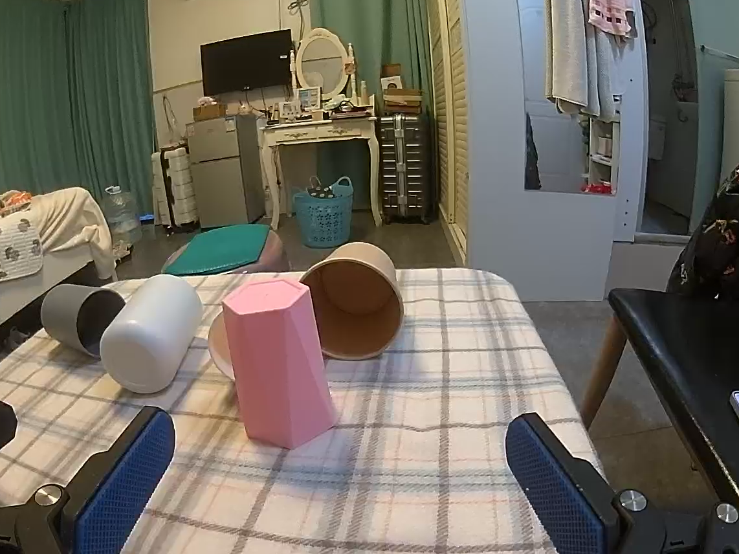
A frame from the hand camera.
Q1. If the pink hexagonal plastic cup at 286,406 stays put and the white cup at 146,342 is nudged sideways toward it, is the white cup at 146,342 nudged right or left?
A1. Right.

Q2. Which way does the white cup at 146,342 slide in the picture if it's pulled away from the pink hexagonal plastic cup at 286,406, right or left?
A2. Left.

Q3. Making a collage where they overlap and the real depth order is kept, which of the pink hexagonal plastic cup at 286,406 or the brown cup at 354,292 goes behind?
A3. The brown cup.

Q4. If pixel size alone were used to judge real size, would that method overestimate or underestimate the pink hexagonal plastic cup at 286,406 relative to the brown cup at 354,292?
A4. Overestimate.

